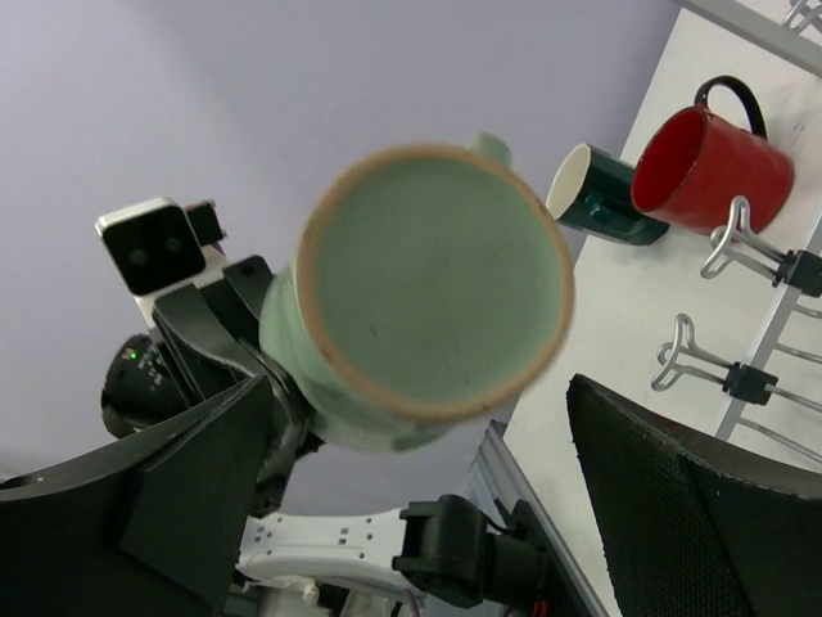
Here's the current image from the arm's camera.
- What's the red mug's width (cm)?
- I'd estimate 11.5 centimetres.
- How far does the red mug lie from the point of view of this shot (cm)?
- 36.3 centimetres or so.
